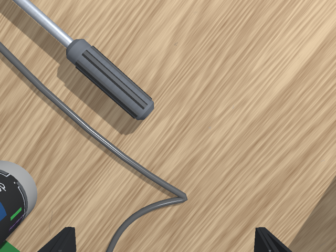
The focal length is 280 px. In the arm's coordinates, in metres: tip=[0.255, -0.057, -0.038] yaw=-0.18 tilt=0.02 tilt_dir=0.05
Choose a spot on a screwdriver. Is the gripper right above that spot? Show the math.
Screwdriver: pixel (96, 67)
Spot straight below the gripper: (164, 204)
Offset right in the image: about -0.042 m
Offset up in the image: about 0.096 m
Image right, in the arm's axes = (cos(yaw), sin(yaw)) = (cos(-0.18), sin(-0.18)) = (0.984, -0.179)
Image up, in the arm's axes = (-sin(yaw), cos(yaw)) = (0.179, 0.984)
Move = offset right * image right + offset up * image up = -0.042 * (0.984, -0.179) + 0.096 * (0.179, 0.984) = (-0.024, 0.102) m
Target = tip + move = (0.255, -0.057) + (-0.024, 0.102) = (0.231, 0.045) m
Distance to move = sqrt((-0.024)^2 + 0.102^2) = 0.105 m
Lined up (within 0.02 m)? 0.105 >= 0.02, so no
